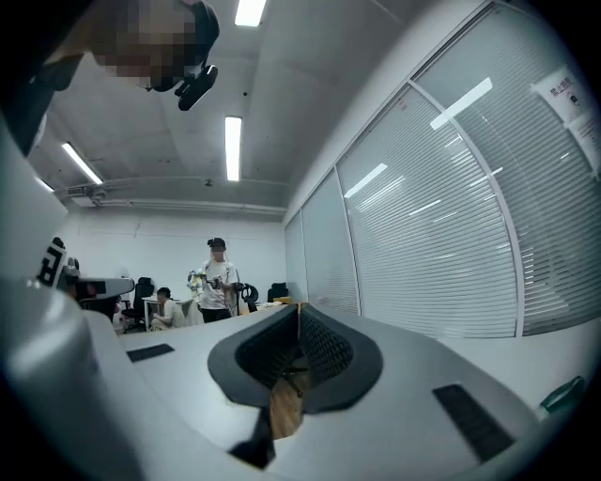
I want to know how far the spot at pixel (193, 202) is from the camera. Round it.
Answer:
251 cm
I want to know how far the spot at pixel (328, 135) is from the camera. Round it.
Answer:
163 cm
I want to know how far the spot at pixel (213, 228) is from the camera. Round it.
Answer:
301 cm
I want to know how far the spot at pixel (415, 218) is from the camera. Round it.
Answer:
72 cm
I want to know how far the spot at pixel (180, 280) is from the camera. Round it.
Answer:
246 cm
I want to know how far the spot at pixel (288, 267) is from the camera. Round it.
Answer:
308 cm
